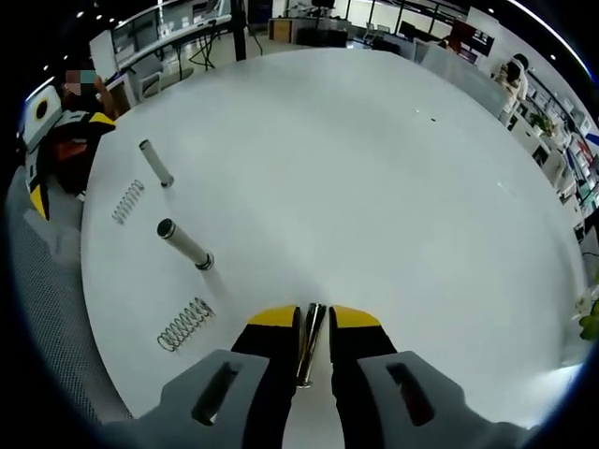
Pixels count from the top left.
(1) How much distance separates the camera from the spot at <312, 369>?
Solution: 0.105 metres
(2) What is the depth value of the spot at <313, 342>?
Solution: 0.111 metres
(3) Where along the depth axis is the spot at <422, 105>, counting from the camera?
Solution: 0.320 metres
(4) What distance separates the spot at <211, 228> from the camera?
Solution: 0.152 metres
(5) How far does the camera sit from the spot at <466, 135>?
Solution: 0.287 metres
(6) How far back from the lens is the spot at <226, 94>?
Solution: 0.277 metres
(7) How far away from the viewer does the spot at <377, 66> sit?
Solution: 0.440 metres
